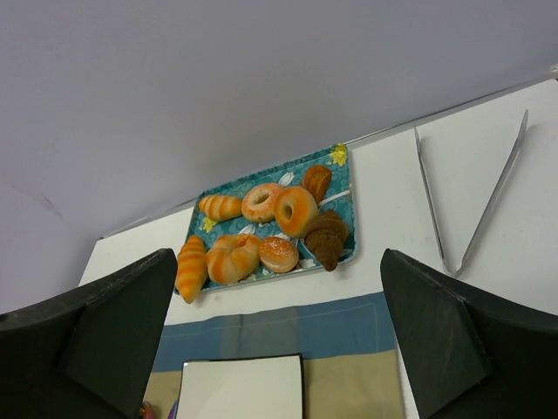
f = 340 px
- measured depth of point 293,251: 55.2 cm
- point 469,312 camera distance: 7.8 cm
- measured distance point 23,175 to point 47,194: 7.0 cm
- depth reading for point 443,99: 60.9 cm
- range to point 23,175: 82.1 cm
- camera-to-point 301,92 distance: 61.6 cm
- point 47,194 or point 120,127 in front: Point 120,127
